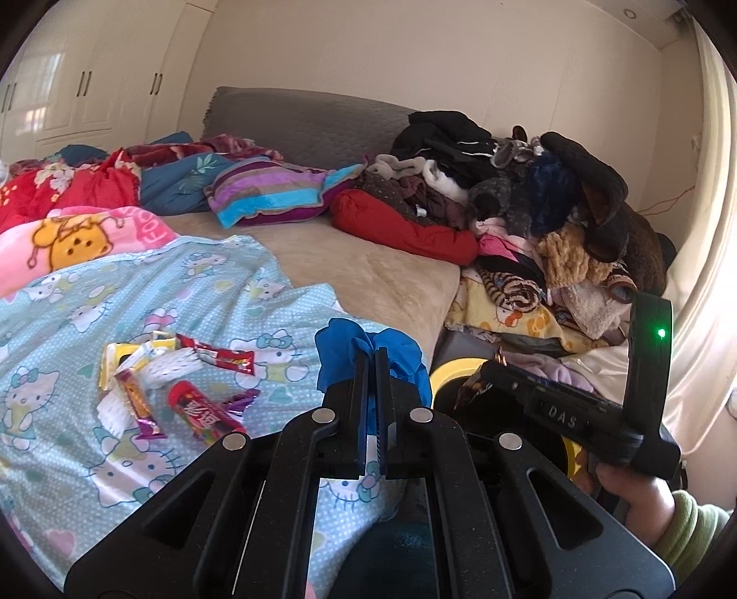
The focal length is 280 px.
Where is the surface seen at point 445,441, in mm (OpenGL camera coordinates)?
(20, -38, -64)

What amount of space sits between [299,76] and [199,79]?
1.287m

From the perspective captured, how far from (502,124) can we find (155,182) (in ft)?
5.677

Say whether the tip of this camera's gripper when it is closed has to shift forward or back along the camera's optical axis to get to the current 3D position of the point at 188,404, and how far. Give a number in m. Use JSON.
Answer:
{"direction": "forward", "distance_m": 0.075}

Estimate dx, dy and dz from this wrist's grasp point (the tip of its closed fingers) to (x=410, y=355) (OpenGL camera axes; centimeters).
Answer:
(2.1, 0.5, -0.4)

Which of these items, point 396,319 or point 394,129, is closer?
point 396,319

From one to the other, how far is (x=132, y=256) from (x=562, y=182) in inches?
46.97

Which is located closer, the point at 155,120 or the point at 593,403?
the point at 593,403

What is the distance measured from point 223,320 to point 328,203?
0.652 metres

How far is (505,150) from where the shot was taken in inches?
34.77

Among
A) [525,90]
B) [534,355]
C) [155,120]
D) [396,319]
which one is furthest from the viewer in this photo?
[155,120]

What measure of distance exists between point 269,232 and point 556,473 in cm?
79.5

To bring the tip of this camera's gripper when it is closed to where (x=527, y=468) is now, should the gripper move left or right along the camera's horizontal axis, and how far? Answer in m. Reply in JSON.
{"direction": "right", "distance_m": 0.039}

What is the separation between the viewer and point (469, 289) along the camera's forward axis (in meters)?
0.920

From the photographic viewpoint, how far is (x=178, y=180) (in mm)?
691

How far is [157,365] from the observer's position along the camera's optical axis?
0.751 feet

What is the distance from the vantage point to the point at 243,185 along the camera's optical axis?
2.271 feet

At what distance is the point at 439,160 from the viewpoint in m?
0.969

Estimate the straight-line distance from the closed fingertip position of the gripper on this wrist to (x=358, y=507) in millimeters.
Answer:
186

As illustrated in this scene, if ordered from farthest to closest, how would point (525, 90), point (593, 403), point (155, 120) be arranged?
point (155, 120) → point (525, 90) → point (593, 403)

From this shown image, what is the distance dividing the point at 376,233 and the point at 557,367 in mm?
671

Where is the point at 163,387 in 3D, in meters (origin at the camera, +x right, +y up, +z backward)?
(-0.223, -0.102, -0.237)

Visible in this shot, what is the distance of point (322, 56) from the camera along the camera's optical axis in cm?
147.1

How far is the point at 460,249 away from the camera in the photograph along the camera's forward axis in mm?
920

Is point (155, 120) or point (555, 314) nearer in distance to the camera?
point (555, 314)

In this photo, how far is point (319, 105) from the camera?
1.451m

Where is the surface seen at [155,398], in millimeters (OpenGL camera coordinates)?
(-224, -111, -221)
